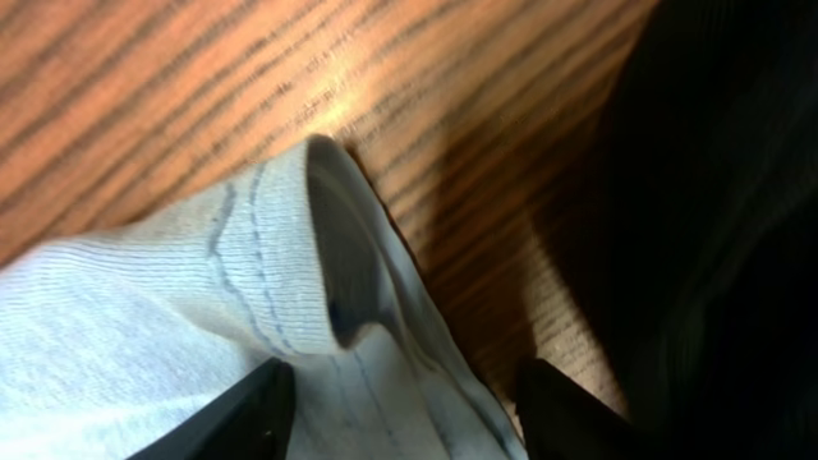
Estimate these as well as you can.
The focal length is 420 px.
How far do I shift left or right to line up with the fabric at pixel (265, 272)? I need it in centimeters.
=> Compared with the fingertips, the fabric at pixel (265, 272) sits off to the side by 2.3 cm left.
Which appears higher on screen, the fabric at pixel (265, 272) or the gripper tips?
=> In the picture, the fabric at pixel (265, 272) appears higher than the gripper tips.
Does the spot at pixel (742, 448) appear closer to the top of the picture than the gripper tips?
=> No.
